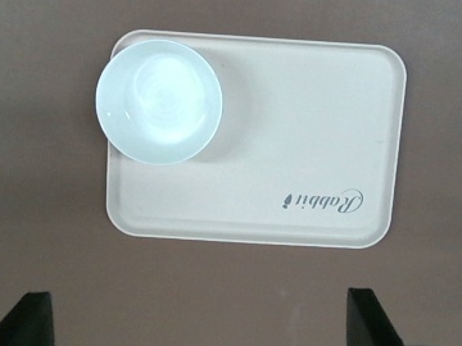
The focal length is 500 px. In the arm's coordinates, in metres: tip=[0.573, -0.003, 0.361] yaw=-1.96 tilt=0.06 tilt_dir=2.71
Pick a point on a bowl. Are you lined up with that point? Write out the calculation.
Bowl: at (159, 90)
Where the gripper would land: (224, 121)
Gap right in the picture ≈ -0.065 m
Gap up in the picture ≈ 0.036 m
Picture right, in the arm's axes = (cos(yaw), sin(yaw)) = (cos(-1.96), sin(-1.96)) = (-0.379, -0.925)
Picture up, in the arm's axes = (-sin(yaw), cos(yaw)) = (0.925, -0.379)
Move = gap right × picture right + gap up × picture up = -0.065 × (-0.379, -0.925) + 0.036 × (0.925, -0.379) = (0.058, 0.046) m
Goal = tip + move = (0.573, -0.003) + (0.058, 0.046) = (0.631, 0.043) m
Length of the move = √(0.058² + 0.046²) = 0.074 m
Lined up (within 0.02 m)? 0.074 ≥ 0.02, so no
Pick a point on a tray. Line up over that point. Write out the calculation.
Tray: at (297, 167)
Where the gripper would land: (224, 121)
Gap right in the picture ≈ 0.076 m
Gap up in the picture ≈ -0.051 m
Picture right, in the arm's axes = (cos(yaw), sin(yaw)) = (cos(-1.96), sin(-1.96)) = (-0.379, -0.925)
Picture up, in the arm's axes = (-sin(yaw), cos(yaw)) = (0.925, -0.379)
Move = gap right × picture right + gap up × picture up = 0.076 × (-0.379, -0.925) + (-0.051) × (0.925, -0.379) = (-0.076, -0.051) m
Goal = tip + move = (0.573, -0.003) + (-0.076, -0.051) = (0.497, -0.054) m
Length of the move = √((-0.076)² + (-0.051)²) = 0.092 m
Lined up to begin with (within 0.02 m)? 0.092 ≥ 0.02, so no
